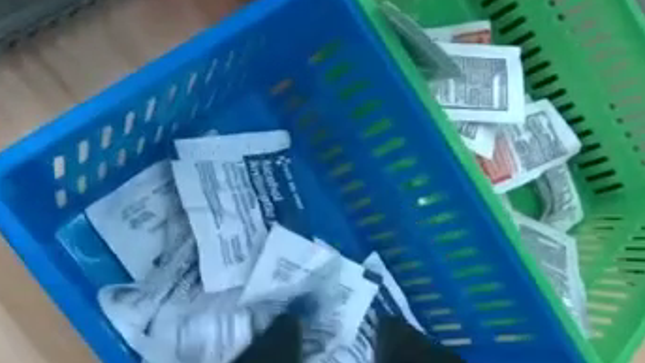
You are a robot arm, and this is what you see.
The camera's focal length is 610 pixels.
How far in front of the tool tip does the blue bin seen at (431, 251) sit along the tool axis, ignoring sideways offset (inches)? approx. 3.7 in
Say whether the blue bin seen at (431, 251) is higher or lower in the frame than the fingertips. higher
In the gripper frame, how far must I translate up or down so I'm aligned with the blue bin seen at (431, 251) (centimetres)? 2.2 cm down
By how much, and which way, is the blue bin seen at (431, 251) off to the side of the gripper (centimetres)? 3.9 cm to the right
